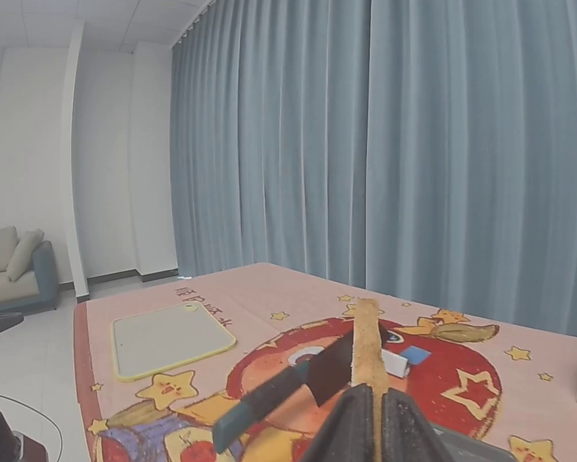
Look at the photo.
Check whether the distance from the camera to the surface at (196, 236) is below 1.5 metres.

No.

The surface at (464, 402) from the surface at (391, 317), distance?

0.260 metres.

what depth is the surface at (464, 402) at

0.267 metres.

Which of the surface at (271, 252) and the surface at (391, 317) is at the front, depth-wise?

The surface at (391, 317).

